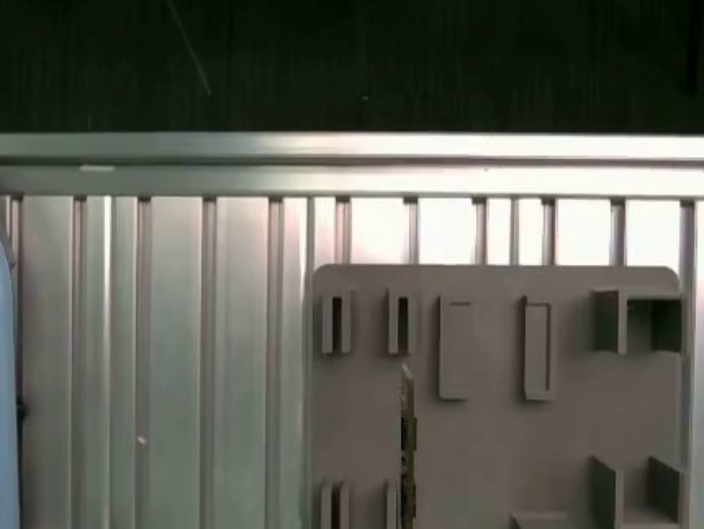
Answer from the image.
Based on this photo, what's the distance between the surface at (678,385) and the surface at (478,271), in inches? Roughly 5.2 inches.
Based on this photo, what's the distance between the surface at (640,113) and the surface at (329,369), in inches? Roughly 39.9 inches.
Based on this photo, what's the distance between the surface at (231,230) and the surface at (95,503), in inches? Roughly 7.3 inches.
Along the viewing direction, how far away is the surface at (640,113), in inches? Roughly 46.1 inches.
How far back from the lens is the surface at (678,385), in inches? Roughly 14.2 inches.
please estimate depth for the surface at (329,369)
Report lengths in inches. Roughly 14.6 inches.
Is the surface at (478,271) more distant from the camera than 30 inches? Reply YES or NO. NO.
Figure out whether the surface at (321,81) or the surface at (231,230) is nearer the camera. The surface at (231,230).
